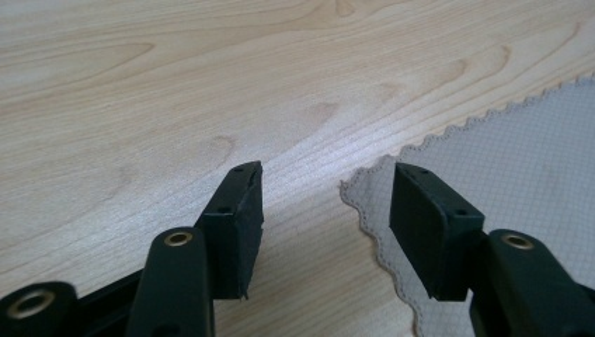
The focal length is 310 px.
The picture puts point x=274, y=136 at a depth of 0.13 metres.
The camera's distance to the cloth near x=519, y=162 comes out to 0.14 metres.
The distance from point x=170, y=141 to the cloth near x=519, y=162 is 0.16 metres.
